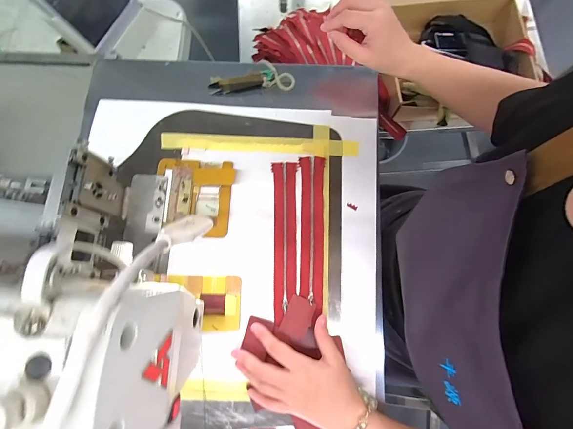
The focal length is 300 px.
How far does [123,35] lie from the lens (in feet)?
2.044

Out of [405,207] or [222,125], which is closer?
[222,125]

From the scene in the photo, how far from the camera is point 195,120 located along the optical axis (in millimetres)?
465

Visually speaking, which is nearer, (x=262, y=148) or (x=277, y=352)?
(x=277, y=352)

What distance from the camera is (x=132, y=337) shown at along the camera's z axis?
6.79 inches

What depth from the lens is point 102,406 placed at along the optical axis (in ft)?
0.497

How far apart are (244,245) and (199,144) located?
0.170 m

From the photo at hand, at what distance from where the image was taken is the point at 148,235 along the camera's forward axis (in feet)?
1.353

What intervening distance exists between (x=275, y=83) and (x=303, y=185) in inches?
6.84

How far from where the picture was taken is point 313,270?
1.376 ft

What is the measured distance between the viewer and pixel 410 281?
34.4 cm

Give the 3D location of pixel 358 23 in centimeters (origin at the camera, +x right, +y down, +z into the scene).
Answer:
(9.3, -24.5, 38.2)

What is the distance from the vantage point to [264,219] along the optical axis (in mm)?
428

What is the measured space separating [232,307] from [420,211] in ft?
0.864

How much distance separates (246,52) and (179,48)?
0.198 m

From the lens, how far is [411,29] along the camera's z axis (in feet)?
2.567

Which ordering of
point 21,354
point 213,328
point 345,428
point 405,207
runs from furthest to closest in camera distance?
point 405,207 > point 213,328 > point 345,428 > point 21,354

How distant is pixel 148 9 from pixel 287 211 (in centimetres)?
55.3

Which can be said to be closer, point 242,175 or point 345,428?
point 345,428

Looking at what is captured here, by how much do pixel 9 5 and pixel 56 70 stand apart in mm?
387

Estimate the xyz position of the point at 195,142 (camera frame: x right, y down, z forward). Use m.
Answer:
(-0.137, -0.109, 0.453)

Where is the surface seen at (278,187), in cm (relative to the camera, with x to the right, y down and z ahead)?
(-1.1, -4.0, 43.8)

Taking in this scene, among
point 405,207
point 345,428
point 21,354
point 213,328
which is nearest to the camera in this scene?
point 21,354
